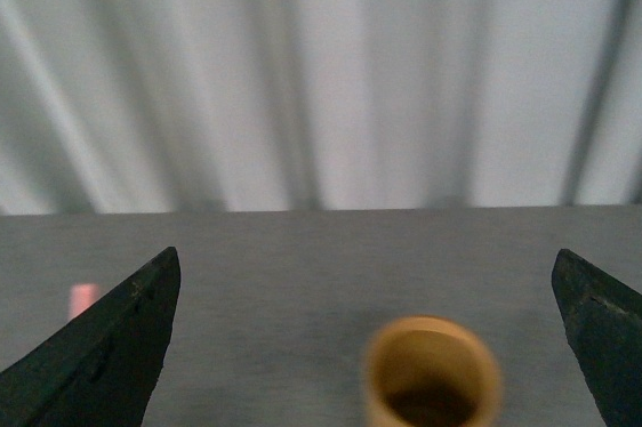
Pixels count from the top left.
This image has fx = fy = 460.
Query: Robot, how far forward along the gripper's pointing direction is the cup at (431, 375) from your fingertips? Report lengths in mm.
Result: Roughly 126mm.
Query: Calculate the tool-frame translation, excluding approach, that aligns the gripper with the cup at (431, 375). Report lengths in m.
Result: You'd move 0.071m right and 0.225m down.
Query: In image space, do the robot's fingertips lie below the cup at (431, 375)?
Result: No.
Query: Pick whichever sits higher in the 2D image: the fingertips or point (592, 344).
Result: The fingertips are higher in the 2D image.
